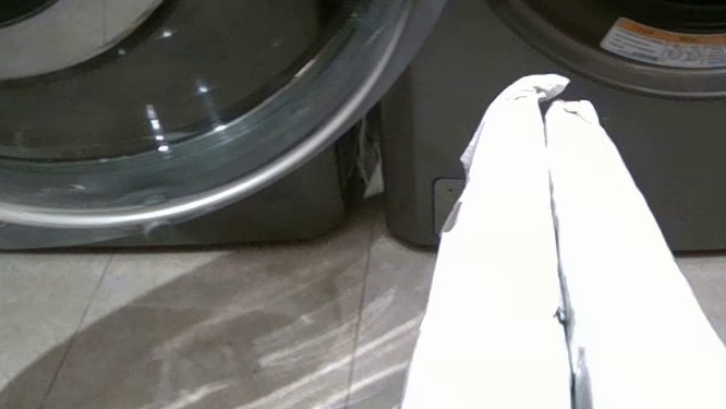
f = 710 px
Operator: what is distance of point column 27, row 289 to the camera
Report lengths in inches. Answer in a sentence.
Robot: The camera is separated from point column 27, row 289 by 38.8 in.
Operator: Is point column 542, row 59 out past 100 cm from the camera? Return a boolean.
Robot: False
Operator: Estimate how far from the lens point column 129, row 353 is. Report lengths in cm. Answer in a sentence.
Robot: Along the camera's viewing axis, point column 129, row 353 is 89.9 cm out.
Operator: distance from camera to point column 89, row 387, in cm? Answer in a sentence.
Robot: The range from the camera to point column 89, row 387 is 87.5 cm.
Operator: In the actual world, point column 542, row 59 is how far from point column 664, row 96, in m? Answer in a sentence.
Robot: Measured in 3D, the distance from point column 542, row 59 to point column 664, row 96 is 0.141 m.
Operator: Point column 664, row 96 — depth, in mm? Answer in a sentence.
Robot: Looking through the camera, point column 664, row 96 is about 697 mm away.
